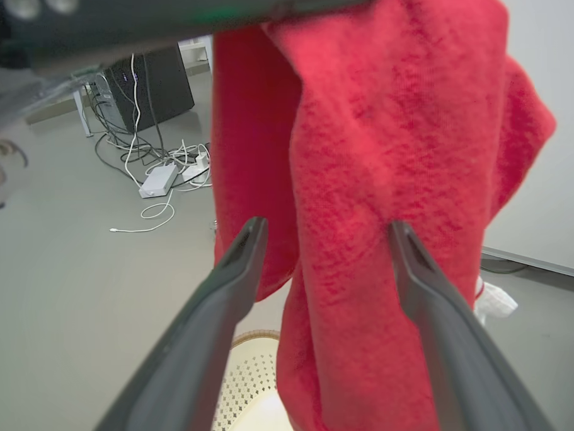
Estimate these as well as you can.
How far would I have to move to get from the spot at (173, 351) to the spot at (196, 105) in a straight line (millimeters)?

2481 mm

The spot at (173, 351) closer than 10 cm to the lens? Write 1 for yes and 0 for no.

1

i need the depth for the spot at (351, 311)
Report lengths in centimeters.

10.5 cm

